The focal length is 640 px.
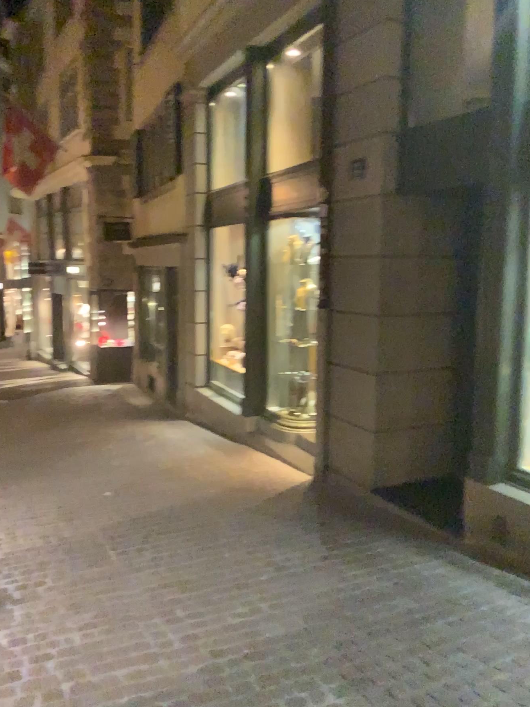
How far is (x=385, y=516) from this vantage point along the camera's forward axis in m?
4.79

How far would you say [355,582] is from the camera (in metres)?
3.72

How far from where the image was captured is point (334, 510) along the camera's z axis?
16.3 feet

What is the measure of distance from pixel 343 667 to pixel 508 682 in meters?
0.69

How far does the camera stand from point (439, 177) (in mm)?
4570

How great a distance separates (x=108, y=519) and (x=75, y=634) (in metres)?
1.77

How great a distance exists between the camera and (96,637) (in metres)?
3.16

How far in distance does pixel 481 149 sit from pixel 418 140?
735 mm

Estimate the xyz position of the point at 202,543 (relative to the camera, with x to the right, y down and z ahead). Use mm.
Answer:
(-428, 1295, 4398)

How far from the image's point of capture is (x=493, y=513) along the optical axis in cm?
407

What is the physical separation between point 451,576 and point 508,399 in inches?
44.9

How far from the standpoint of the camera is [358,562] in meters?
4.02

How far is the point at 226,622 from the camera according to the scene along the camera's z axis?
3.29m

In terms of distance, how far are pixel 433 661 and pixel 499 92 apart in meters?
3.25

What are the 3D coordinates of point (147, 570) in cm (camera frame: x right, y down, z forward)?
(-72, 133, 397)

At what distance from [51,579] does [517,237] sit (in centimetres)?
349

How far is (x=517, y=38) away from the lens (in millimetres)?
3748

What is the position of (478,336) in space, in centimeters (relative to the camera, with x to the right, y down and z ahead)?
(137, -11, 409)
